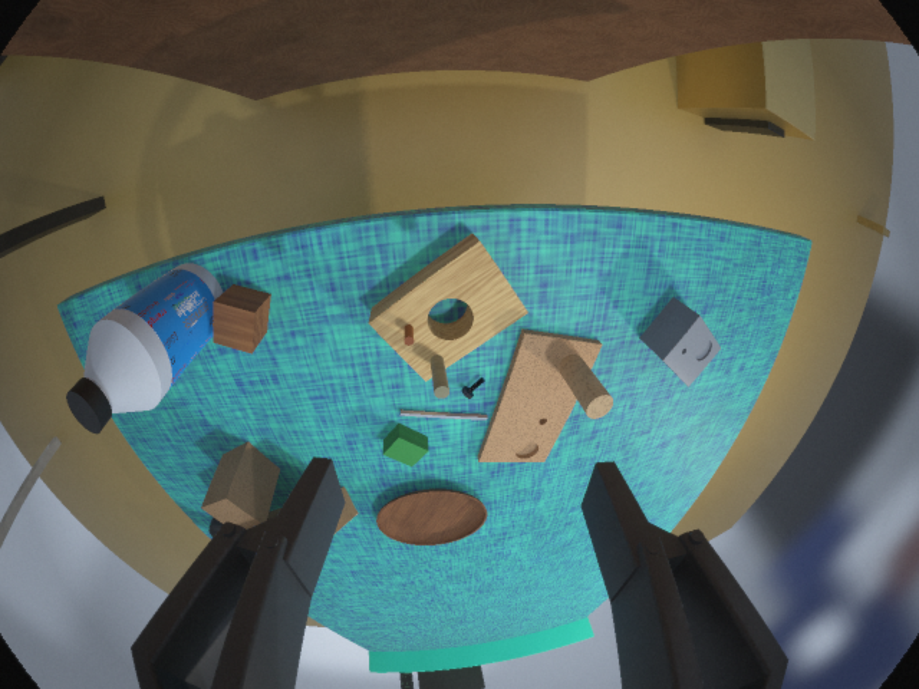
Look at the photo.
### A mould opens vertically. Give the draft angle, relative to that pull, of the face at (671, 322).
0°.

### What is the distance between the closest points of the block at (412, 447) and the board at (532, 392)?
6.0 centimetres.

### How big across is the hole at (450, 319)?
3.3 centimetres.

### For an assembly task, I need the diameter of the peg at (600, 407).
2.5 centimetres.

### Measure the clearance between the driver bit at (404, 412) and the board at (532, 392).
0.6 centimetres.

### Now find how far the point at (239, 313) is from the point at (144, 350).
7.8 centimetres.

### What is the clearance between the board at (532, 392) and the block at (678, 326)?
5.0 centimetres.

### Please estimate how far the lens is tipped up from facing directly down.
31°.

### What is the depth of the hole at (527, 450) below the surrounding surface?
0.6 centimetres.

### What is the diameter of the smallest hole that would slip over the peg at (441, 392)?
1.0 centimetres.

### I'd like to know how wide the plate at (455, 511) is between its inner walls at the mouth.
13.8 centimetres.

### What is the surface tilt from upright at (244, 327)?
89°.

